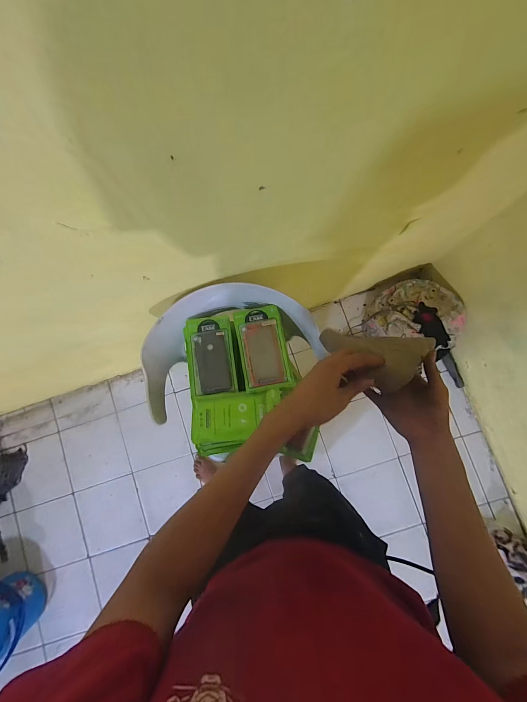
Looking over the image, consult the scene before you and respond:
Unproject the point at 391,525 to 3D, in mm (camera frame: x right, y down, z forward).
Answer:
(504, 690, 1162)

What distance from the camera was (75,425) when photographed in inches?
54.55

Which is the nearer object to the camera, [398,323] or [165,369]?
[165,369]

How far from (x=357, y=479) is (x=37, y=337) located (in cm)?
151.8

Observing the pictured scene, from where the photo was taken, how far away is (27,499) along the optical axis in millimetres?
1345

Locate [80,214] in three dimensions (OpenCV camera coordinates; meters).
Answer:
(-0.236, -0.177, 0.381)

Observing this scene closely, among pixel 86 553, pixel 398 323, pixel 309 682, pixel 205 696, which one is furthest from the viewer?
pixel 86 553

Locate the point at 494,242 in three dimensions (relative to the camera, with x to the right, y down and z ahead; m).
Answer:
(0.705, -0.331, 0.900)

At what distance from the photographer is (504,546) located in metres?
1.16

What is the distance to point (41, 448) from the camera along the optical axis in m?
1.36

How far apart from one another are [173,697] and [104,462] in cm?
135.4

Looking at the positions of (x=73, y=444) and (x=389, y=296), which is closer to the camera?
(x=389, y=296)

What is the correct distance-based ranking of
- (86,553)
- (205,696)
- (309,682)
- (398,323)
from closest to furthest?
(205,696), (309,682), (398,323), (86,553)

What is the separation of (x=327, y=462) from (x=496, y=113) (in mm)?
1223

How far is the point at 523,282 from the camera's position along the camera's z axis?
0.88 metres

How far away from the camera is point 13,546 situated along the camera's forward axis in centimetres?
129.0

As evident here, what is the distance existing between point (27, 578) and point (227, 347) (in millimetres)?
1435

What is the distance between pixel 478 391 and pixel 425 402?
1031 millimetres

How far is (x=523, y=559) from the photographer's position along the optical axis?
3.859 ft

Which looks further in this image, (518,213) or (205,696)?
(518,213)

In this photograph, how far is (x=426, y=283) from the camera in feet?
3.89

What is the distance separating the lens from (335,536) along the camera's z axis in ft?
2.71

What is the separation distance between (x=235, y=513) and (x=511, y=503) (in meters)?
1.48
